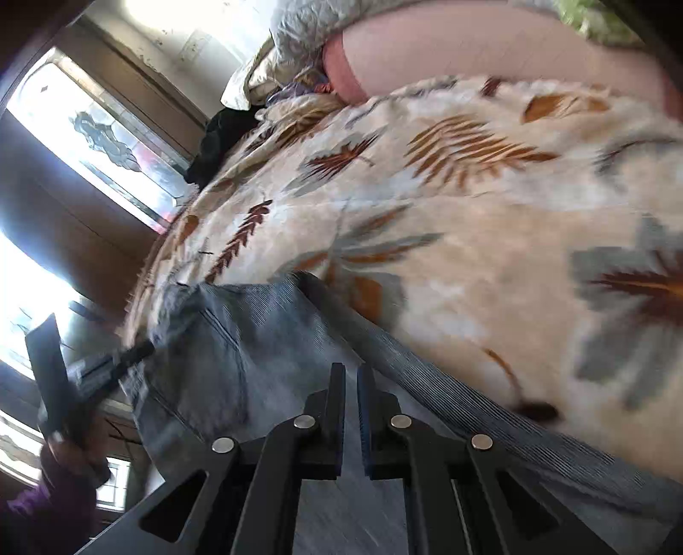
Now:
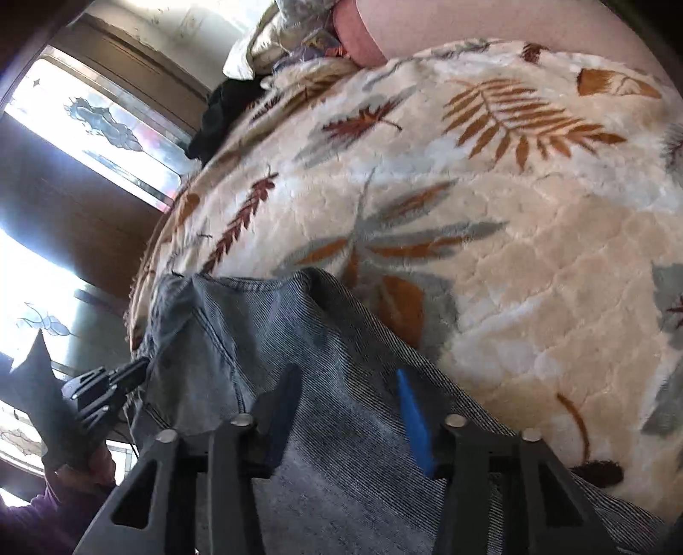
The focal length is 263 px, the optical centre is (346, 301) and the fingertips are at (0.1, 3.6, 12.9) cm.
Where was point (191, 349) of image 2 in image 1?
[198, 341]
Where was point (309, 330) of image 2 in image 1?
[300, 316]
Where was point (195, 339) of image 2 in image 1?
[202, 333]
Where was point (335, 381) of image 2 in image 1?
[319, 351]
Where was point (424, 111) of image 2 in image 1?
[392, 148]
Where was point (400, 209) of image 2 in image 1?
[367, 228]
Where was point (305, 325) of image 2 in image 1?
[296, 313]
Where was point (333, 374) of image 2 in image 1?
[317, 346]
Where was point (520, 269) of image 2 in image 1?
[454, 264]
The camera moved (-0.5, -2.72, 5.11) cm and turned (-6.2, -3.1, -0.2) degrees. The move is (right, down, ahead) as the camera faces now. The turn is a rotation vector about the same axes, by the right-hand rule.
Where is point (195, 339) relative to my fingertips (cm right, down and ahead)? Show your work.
In image 1: (202, 333)
Lens distortion: large, but it has little effect on this depth
Without the rotation = (202, 333) rotated by (6.2, 3.1, 0.2) degrees = (221, 303)
Shift in y = 303 - 339 = -36 px
Pixels from centre = 303 - 301 = 2 px
Depth = (focal length × move down - pixels from centre × move ahead) / shift = (263 × (-2.72) - 2 × 5.11) / (-36) = (-715.36 - 10.22) / (-36) = -725.58 / (-36) = 20.2 cm
Right of the camera ≈ -13.3 cm
Down from the camera ≈ 3.3 cm
From the fingertips = (right, down, depth) - fingertips = (-13.3, 3.3, 20.2) - (0.1, 3.6, 12.9) = (-13.4, -0.3, 7.3) cm
If I closed now, would that point be between the fingertips? no
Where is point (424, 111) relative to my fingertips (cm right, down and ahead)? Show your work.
In image 1: (392, 148)
Lens distortion: too large to triangulate
Depth by eye ≈ 19.3 cm
Right of the camera ≈ 7.4 cm
Down from the camera ≈ -18.0 cm
From the fingertips = (right, down, depth) - fingertips = (7.4, -18.0, 19.3) - (0.1, 3.6, 12.9) = (7.3, -21.6, 6.4) cm
If I closed now, would that point be between the fingertips? no
